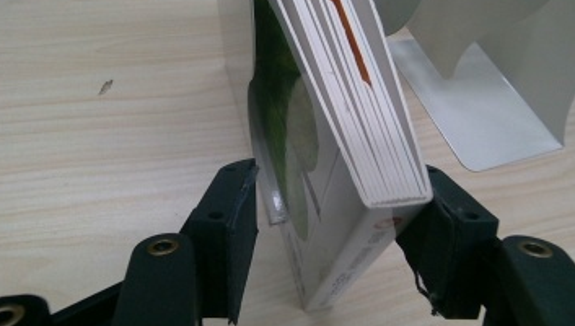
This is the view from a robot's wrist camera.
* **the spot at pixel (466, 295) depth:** 7.7 centimeters
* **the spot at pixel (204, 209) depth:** 8.0 centimeters
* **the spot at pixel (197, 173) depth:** 22.2 centimeters
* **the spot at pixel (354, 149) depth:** 7.6 centimeters
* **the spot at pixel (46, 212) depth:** 20.2 centimeters
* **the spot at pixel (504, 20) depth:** 19.9 centimeters
